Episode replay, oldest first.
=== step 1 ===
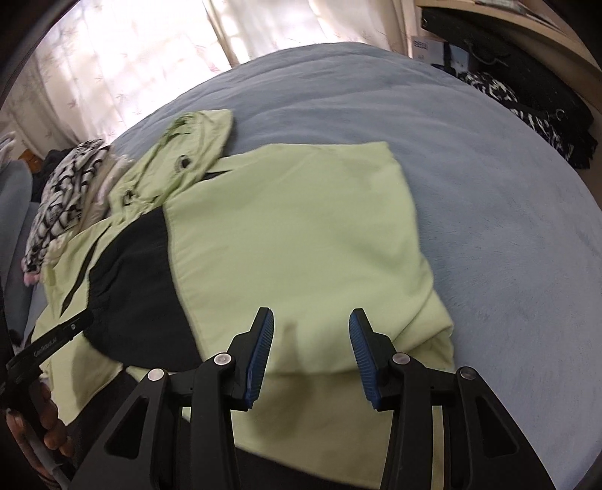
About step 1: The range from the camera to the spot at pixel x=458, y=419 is 4.6 cm.
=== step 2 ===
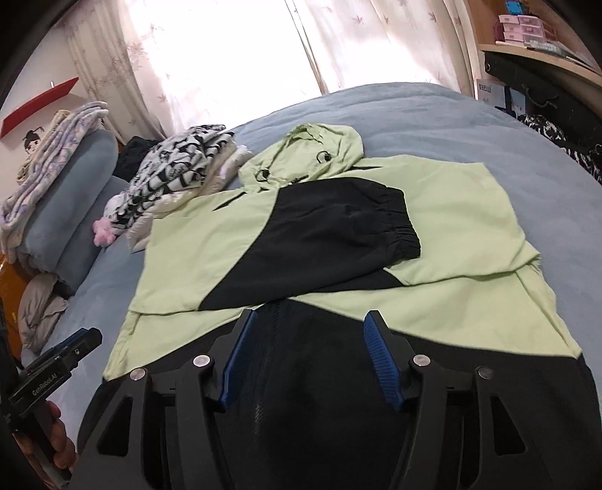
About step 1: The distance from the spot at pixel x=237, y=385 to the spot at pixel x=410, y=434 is 5.6 cm.
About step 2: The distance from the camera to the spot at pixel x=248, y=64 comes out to 110.6 cm.
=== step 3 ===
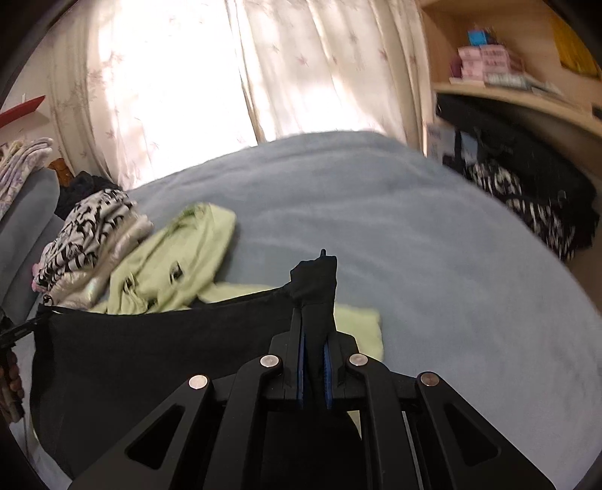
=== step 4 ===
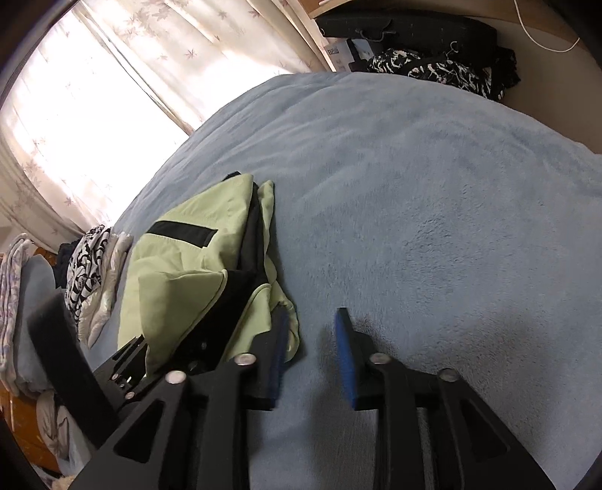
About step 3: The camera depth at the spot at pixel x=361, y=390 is 6.7 cm.
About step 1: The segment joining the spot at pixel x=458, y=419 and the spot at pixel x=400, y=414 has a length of 2.2 cm.
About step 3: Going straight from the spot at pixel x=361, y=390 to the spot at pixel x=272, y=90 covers 146.7 cm.
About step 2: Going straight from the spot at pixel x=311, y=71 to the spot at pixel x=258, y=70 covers 34.7 cm.
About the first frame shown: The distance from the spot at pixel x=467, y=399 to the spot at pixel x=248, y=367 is 7.7 cm.
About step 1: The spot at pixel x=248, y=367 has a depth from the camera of 7.4 cm.
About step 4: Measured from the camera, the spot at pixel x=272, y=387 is 6.5 cm away.
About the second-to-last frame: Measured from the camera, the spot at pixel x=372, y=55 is 95.4 cm away.
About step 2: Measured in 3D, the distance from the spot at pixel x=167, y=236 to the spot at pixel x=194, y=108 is 129.2 cm.
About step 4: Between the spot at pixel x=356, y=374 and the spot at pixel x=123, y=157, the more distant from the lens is the spot at pixel x=123, y=157.
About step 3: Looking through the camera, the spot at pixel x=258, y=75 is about 106.4 cm away.
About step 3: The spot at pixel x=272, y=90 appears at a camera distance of 112.9 cm.
